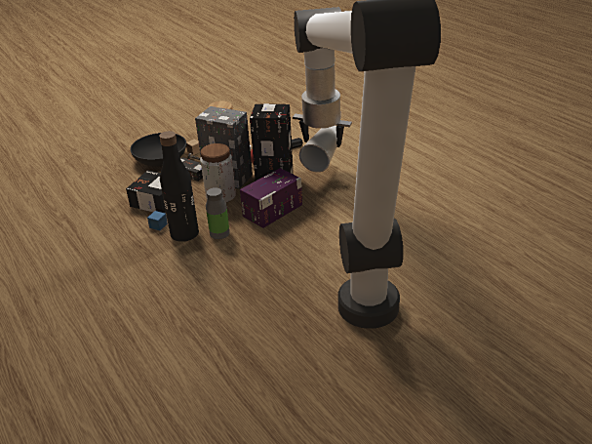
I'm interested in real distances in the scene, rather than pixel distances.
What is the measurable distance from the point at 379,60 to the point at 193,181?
2.776 feet

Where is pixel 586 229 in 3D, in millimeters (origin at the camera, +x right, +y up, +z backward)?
(588, -16, -1297)

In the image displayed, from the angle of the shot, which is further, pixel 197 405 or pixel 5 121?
pixel 5 121

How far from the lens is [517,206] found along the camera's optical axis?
137.4 centimetres

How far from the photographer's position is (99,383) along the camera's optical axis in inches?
40.23

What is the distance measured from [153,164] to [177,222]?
30.3 cm

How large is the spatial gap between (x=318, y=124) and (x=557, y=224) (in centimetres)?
53.7

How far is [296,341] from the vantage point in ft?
3.539

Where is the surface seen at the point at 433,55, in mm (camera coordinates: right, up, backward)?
(162, 196, -752)

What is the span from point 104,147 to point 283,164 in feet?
1.757

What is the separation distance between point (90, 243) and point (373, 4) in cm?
83.9

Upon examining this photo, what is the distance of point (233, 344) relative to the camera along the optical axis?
1077mm

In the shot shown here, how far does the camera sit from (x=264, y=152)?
4.631ft

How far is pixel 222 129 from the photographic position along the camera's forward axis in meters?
1.400

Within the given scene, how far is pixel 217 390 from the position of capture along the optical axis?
0.999 m

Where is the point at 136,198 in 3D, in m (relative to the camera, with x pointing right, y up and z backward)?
(-0.352, 0.052, -1.412)

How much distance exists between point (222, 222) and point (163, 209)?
0.174 m

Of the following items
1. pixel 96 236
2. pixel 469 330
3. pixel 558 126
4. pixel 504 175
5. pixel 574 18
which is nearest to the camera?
pixel 469 330

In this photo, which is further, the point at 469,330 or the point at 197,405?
the point at 469,330

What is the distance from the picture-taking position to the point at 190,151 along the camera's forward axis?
1.619 m

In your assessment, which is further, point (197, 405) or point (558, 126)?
point (558, 126)

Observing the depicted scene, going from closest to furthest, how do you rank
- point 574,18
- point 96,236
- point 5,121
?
point 96,236
point 5,121
point 574,18

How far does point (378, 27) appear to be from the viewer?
2.383 feet
